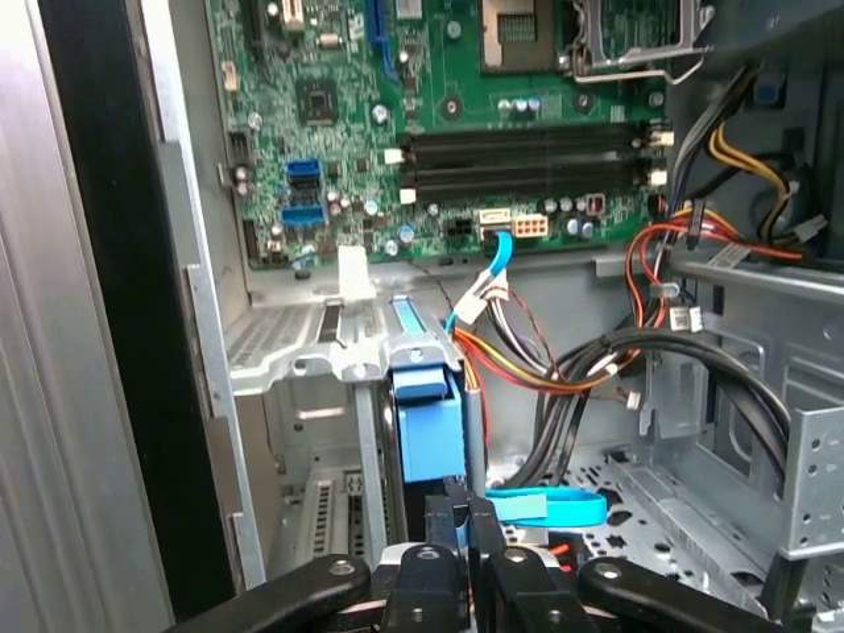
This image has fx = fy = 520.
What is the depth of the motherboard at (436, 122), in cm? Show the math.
Real span ≈ 24.8 cm
Endpoints: (227, 135), (663, 109)
Span in the image = sqrt((663 - 227)^2 + (135 - 109)^2) = 437 px
Depth = focal length * real span / span in the image = 520 * 24.8 / 437 = 29.5 cm
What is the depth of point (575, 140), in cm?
29.8
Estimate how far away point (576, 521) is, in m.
0.225
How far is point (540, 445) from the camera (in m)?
0.286
